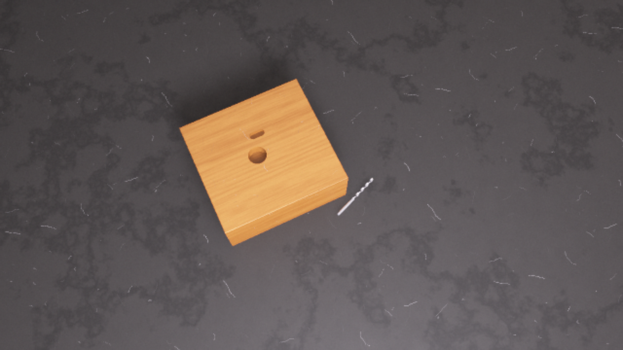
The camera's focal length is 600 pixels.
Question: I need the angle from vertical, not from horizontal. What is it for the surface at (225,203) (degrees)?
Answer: 90°.

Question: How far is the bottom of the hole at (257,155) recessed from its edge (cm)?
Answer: 1.3cm.

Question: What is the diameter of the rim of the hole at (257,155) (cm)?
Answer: 1.9cm.

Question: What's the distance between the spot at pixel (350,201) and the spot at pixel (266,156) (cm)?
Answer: 10.3cm.

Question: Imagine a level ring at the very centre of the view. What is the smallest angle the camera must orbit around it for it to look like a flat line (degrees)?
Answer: 70°.

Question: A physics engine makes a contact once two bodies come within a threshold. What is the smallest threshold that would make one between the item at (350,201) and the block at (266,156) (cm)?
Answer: 0.8cm.

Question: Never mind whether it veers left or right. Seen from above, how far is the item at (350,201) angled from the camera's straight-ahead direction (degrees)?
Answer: 45°.

